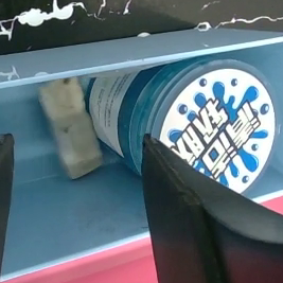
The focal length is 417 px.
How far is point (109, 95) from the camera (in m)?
0.195
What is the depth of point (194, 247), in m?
0.081
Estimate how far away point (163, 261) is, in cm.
11.2
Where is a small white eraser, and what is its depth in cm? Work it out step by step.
Pixel: (71, 124)
Edges: (53, 132), (91, 121)
Size in pixels = √((91 - 53)² + (132 - 121)²) = 40 px
Real size ≈ 2.0 cm
Depth = focal length × real size / size in pixels = 417 × 2.0 / 40 = 20.9 cm
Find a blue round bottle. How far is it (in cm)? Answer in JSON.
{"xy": [204, 124], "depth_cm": 16.5}
